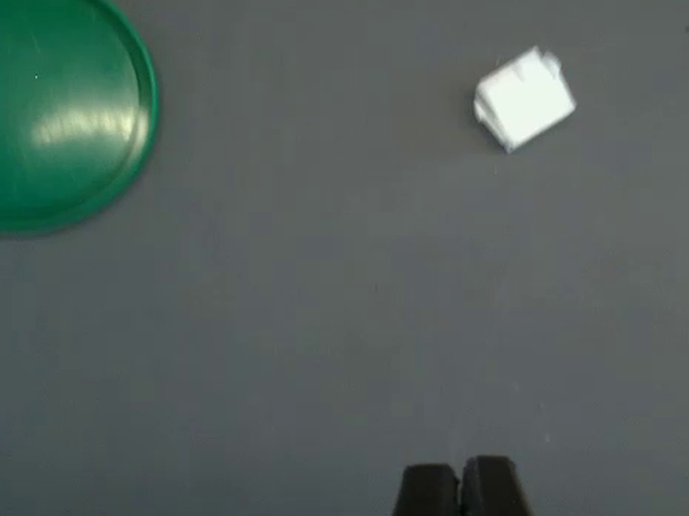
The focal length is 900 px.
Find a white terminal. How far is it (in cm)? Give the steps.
Pixel: (525, 97)
Edge pixels: (483, 122), (560, 76)
Size in the image = √((560 - 483)² + (122 - 76)²) = 90 px
Actual size ≈ 3.0 cm
Distance from the camera = focal length · actual size / size in the image = 900 · 3.0 / 90 = 30.0 cm
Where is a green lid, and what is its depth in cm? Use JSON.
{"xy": [48, 74], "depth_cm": 30.1}
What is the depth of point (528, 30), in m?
0.309
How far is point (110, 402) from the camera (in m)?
0.298
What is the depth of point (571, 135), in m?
0.308
